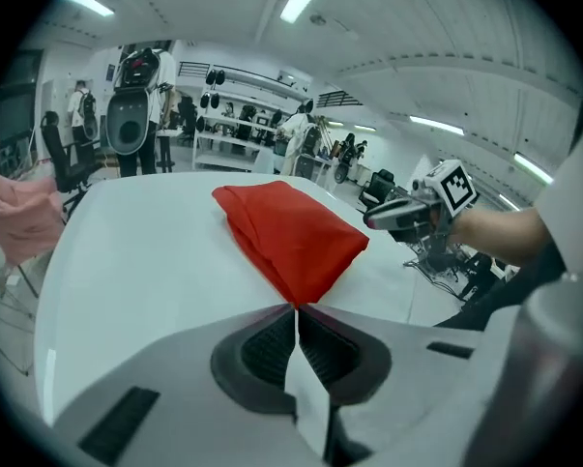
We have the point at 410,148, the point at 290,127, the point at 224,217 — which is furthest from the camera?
the point at 410,148

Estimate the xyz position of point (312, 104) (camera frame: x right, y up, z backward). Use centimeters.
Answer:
(40.8, 253.1, -230.1)

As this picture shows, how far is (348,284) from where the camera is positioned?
21.7 cm

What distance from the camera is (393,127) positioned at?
3577 mm

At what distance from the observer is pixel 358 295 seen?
0.204 meters

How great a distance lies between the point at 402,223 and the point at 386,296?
0.421 feet

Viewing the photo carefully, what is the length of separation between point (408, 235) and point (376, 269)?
9.4cm

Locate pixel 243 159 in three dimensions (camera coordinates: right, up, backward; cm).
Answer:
(-115.7, 177.9, -318.1)

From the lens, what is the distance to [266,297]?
163mm

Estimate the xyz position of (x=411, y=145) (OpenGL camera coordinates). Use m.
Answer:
(4.099, 3.029, -3.687)

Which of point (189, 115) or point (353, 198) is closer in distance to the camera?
point (189, 115)

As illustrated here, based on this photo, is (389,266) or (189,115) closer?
(389,266)

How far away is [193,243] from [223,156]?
360.7cm

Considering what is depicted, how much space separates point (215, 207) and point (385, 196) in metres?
3.243

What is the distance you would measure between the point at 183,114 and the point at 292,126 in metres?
2.750

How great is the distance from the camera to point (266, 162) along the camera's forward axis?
207.7cm

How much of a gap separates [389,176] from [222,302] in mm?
3468

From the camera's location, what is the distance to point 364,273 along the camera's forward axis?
25.2cm

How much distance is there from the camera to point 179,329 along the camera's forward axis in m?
0.103

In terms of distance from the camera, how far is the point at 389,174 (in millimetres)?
2586

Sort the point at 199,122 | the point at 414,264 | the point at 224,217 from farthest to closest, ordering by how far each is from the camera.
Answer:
the point at 199,122
the point at 414,264
the point at 224,217

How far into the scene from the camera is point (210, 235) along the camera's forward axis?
213 mm

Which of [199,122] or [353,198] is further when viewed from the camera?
[353,198]
